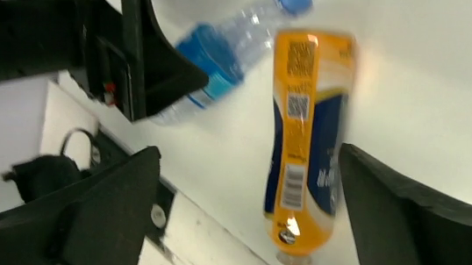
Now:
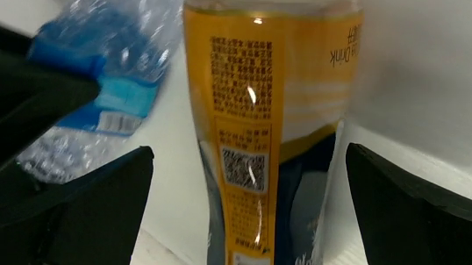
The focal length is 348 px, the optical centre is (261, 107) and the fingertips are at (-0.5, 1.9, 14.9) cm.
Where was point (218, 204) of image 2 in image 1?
[280, 134]
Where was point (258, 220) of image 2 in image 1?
[301, 139]
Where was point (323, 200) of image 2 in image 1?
[336, 138]
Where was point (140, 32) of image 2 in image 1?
[234, 53]
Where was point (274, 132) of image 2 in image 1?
[313, 85]
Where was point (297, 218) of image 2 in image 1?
[322, 141]
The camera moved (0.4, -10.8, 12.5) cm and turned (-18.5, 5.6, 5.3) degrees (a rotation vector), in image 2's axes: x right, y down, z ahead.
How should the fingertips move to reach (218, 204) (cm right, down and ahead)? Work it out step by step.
Match in image 1: (280, 134)
Lens distortion: small
Without the rotation = (280, 134) rotated by (18.5, -5.6, -5.3) degrees = (243, 20)
Shift in y = 20 − 204 = -184 px
Pixels from centre = 20 − 107 = -87 px
Depth = (focal length × move down − pixels from centre × move ahead) / shift = (348 × (-10.8) − (-87) × 12.5) / (-184) = (-3758.4 − (-1087.5)) / (-184) = -2670.9 / (-184) = 14.5 cm
Right of the camera = (x − centre x) × depth / focal length = (218 − 261) × 14.5 / 348 = -1.8 cm
Down from the camera = (y − centre y) × depth / focal length = (204 − 107) × 14.5 / 348 = 4.0 cm
Offset = (right, down, depth) − fingertips = (-1.8, 4.0, 14.5) − (-0.5, 1.9, 14.9) = (-1.3, 2.1, -0.4) cm
Between the fingers? maybe
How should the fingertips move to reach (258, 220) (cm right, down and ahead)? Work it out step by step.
Match in image 1: (301, 139)
Lens distortion: small
Without the rotation = (301, 139) rotated by (18.5, -5.6, -5.3) degrees = (265, 23)
Shift in y = 23 − 220 = -197 px
Pixels from centre = 23 − 107 = -84 px
Depth = (focal length × move down − pixels from centre × move ahead) / shift = (348 × (-10.8) − (-84) × 12.5) / (-197) = (-3758.4 − (-1050)) / (-197) = -2708.4 / (-197) = 13.7 cm
Right of the camera = (x − centre x) × depth / focal length = (258 − 261) × 13.7 / 348 = -0.1 cm
Down from the camera = (y − centre y) × depth / focal length = (220 − 107) × 13.7 / 348 = 4.4 cm
Offset = (right, down, depth) − fingertips = (-0.1, 4.4, 13.7) − (-0.5, 1.9, 14.9) = (0.4, 2.5, -1.2) cm
Between the fingers? maybe
